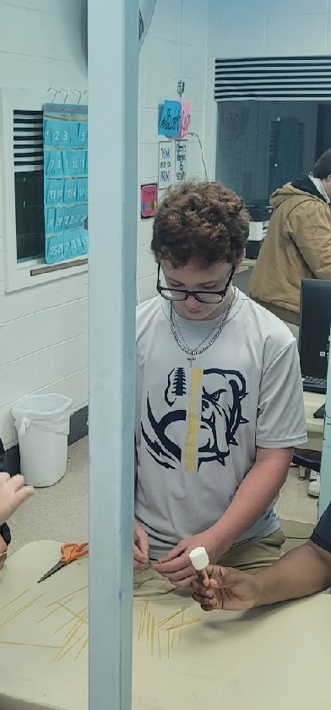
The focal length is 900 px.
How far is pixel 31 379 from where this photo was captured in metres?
4.40

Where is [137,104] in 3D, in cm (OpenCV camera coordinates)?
(-3, -27, 98)

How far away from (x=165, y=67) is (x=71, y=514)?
295cm

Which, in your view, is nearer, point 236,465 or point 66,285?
point 236,465

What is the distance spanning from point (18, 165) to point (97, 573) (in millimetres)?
3311

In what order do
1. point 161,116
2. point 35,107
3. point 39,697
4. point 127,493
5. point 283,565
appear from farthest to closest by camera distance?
1. point 161,116
2. point 35,107
3. point 283,565
4. point 39,697
5. point 127,493

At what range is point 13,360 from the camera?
4.22 m

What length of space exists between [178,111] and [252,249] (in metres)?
0.97

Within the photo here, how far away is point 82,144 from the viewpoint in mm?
4632

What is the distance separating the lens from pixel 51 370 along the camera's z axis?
4568 millimetres

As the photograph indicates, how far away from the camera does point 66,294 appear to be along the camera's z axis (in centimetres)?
463

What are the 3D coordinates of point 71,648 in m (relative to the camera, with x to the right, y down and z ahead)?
(-0.15, 0.47, 1.42)

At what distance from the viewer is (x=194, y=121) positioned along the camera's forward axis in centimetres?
617

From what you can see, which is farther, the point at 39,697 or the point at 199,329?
the point at 199,329

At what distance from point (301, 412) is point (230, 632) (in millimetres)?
462

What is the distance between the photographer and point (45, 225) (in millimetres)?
4371

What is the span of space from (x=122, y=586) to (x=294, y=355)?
784 mm

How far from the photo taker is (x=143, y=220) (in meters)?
5.46

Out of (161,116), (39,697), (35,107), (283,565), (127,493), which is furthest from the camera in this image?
(161,116)

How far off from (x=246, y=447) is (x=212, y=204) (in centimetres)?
46

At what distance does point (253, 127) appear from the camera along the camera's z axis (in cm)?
634

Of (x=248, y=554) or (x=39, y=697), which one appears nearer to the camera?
(x=39, y=697)

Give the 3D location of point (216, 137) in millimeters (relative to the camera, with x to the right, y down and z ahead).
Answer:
(351, -1503, 6383)
